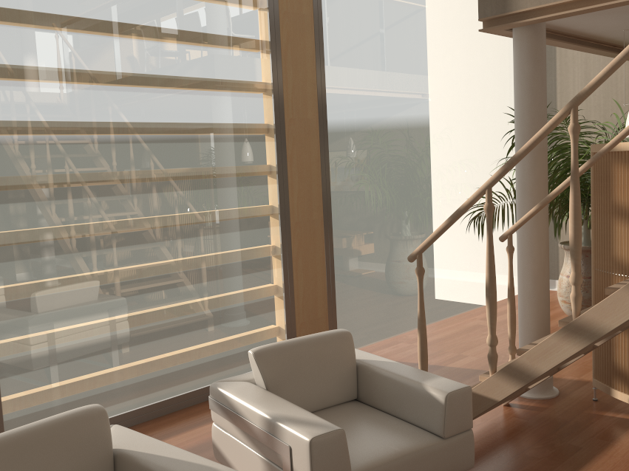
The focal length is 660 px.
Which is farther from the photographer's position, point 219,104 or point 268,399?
point 219,104

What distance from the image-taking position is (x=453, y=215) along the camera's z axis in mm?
3229

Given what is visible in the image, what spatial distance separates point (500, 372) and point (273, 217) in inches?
91.2

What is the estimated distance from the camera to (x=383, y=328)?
233 inches

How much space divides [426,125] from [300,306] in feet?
7.40

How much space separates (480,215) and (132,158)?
372 centimetres

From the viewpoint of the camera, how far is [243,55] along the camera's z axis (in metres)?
4.68

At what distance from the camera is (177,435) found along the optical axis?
13.2 feet

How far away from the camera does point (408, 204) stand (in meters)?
6.09

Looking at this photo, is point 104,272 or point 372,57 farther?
point 372,57

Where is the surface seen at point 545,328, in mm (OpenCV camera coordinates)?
(1519, 609, 4293)

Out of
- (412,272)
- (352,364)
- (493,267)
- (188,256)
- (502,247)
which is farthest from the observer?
(502,247)

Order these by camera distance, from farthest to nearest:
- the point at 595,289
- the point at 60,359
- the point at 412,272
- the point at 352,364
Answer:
1. the point at 412,272
2. the point at 595,289
3. the point at 60,359
4. the point at 352,364

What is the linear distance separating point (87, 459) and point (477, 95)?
5.61 m

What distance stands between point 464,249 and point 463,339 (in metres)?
1.26

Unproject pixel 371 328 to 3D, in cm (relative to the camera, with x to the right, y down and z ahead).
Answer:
(50, 83, 580)

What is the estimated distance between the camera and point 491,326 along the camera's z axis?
124 inches

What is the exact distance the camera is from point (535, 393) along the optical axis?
4.32 meters

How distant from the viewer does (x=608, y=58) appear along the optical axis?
6.97 metres

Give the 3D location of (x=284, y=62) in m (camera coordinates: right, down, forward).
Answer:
(-0.22, -1.31, 4.95)

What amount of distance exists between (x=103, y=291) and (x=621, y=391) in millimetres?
3199

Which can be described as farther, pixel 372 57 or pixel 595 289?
pixel 372 57

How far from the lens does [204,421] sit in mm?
4204
